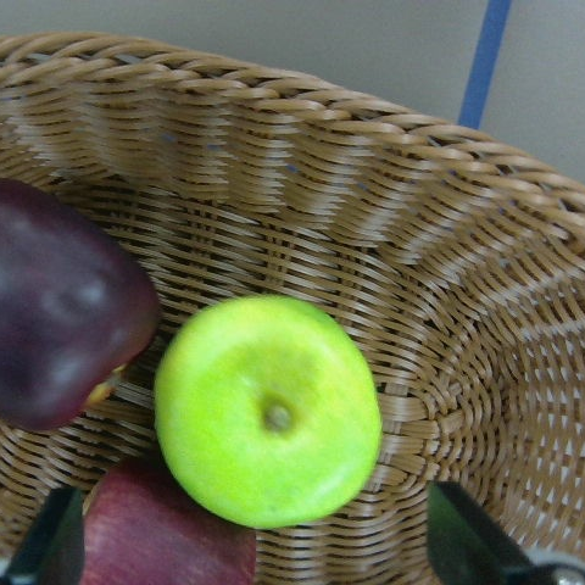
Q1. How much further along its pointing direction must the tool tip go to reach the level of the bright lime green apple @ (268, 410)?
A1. around 0.034 m

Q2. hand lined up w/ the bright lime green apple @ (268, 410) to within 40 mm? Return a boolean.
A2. true

